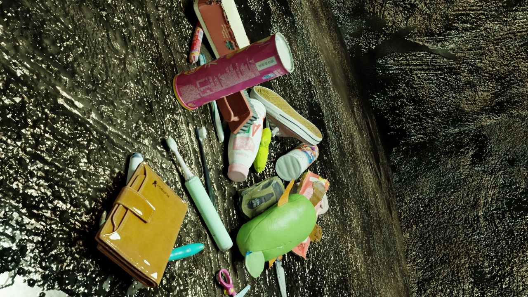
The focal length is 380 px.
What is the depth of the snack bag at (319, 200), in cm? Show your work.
Opposite edges: (309, 170), (305, 259)
Real size parallel to the image plane ≈ 22.8 cm
Size in the image = sqrt((309 - 305)^2 + (259 - 170)^2) = 89 px
Depth = focal length * real size / size in the image = 380 * 22.8 / 89 = 97.3 cm
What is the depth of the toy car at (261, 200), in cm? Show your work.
Opposite edges: (239, 206), (284, 187)
Real size parallel to the image plane ≈ 10.5 cm
Size in the image = sqrt((284 - 239)^2 + (206 - 187)^2) = 49 px
Depth = focal length * real size / size in the image = 380 * 10.5 / 49 = 81.4 cm
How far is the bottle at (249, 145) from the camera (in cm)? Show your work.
Opposite edges: (254, 98), (234, 181)
Real size parallel to the image plane ≈ 18.3 cm
Size in the image = sqrt((254 - 234)^2 + (181 - 98)^2) = 85 px
Depth = focal length * real size / size in the image = 380 * 18.3 / 85 = 81.8 cm
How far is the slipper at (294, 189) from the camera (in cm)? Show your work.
Opposite edges: (295, 183), (328, 210)
Real size parallel to the image plane ≈ 12.6 cm
Size in the image = sqrt((328 - 295)^2 + (210 - 183)^2) = 43 px
Depth = focal length * real size / size in the image = 380 * 12.6 / 43 = 111.3 cm
